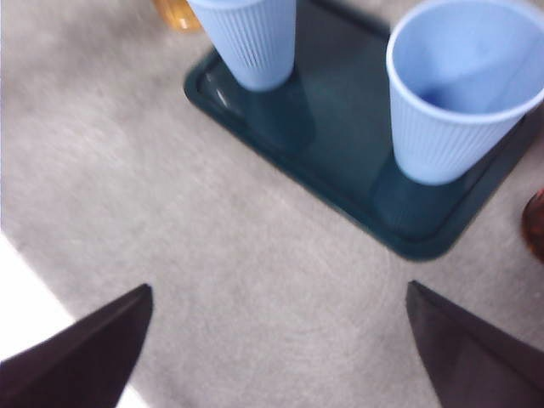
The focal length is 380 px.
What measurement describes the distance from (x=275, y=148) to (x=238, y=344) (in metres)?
0.156

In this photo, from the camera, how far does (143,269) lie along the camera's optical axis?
0.304 meters

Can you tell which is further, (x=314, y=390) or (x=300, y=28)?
(x=300, y=28)

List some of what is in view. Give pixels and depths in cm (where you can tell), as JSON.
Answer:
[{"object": "dark bottle", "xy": [535, 226]}, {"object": "tray", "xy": [341, 161], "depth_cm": 30.6}]

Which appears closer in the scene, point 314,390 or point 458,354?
point 458,354

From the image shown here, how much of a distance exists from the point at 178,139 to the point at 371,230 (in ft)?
0.607

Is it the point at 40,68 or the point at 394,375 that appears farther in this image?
the point at 40,68

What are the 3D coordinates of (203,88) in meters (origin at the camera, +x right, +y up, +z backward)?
(-0.069, 0.105, -0.353)

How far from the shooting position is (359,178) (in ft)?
0.982

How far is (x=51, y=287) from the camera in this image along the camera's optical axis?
0.311 metres

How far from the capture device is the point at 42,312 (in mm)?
305

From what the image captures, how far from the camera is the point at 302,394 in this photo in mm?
257

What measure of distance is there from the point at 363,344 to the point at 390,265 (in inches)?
2.28

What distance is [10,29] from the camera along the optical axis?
42.8 cm

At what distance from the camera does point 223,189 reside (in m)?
0.318

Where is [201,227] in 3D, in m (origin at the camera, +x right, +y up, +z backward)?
(-0.063, -0.020, -0.309)

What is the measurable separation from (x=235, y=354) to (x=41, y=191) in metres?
0.229

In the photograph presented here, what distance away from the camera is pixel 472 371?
0.285ft
